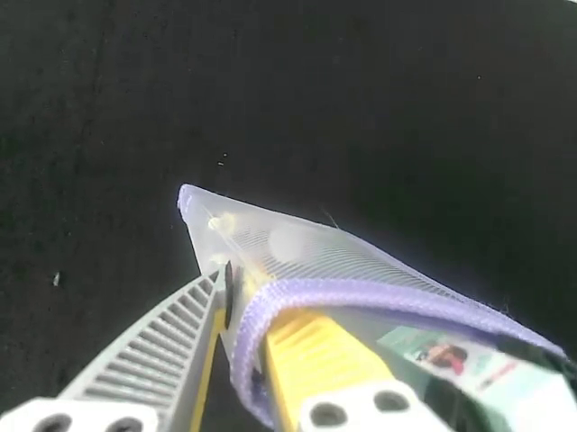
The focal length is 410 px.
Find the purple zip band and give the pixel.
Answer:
(389,293)

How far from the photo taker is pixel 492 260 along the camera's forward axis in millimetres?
340

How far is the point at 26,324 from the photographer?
0.892 ft

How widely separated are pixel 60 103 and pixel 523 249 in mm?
384

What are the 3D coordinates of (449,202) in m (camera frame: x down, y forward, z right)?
(-0.007, 0.342, 0.143)

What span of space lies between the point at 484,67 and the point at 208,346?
0.368 m

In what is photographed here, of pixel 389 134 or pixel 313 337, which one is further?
pixel 389 134

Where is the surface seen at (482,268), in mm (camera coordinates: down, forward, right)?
(47, 338, 168)

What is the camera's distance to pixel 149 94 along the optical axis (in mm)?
310

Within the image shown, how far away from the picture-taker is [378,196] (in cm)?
33.2

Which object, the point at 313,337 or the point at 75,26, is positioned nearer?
the point at 313,337

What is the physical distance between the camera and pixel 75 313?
0.914 feet

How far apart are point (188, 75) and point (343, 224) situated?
0.167 meters

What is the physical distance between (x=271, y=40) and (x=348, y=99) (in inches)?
3.09

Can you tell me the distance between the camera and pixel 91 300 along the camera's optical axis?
0.282 meters

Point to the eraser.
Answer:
[461,360]

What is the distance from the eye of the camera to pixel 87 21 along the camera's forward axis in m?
0.312

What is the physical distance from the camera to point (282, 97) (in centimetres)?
32.8

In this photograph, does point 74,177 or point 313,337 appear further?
point 74,177
